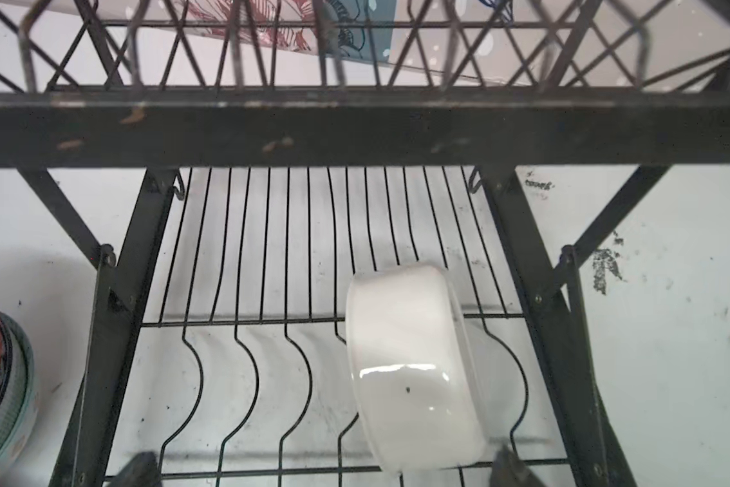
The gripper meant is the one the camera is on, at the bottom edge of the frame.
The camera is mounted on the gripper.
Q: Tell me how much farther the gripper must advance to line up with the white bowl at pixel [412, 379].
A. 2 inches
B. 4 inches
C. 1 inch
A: B
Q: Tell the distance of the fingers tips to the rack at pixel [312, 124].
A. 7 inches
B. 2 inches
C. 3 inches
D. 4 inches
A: C
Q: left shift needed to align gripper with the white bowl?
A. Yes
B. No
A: B
